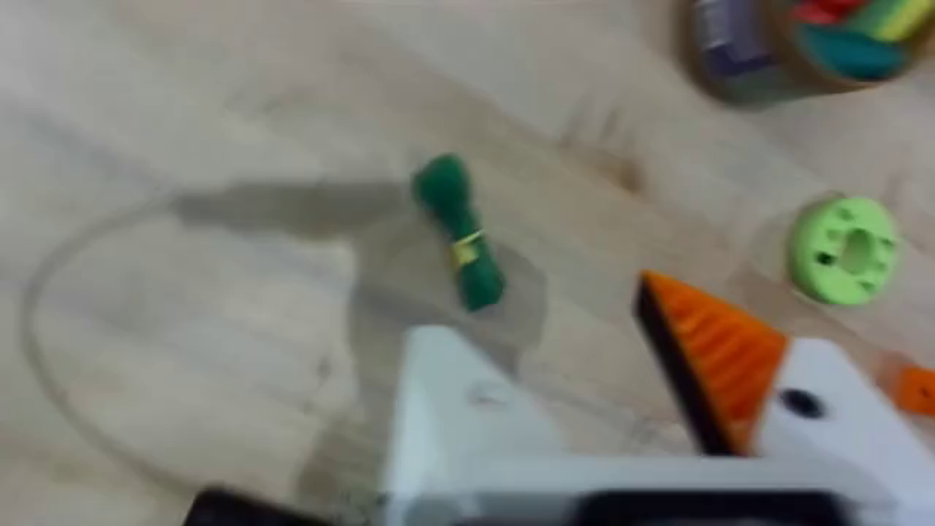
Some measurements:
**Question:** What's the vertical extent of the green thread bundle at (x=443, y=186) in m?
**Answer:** 0.022 m

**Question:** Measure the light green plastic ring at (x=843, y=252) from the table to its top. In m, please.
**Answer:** 0.021 m

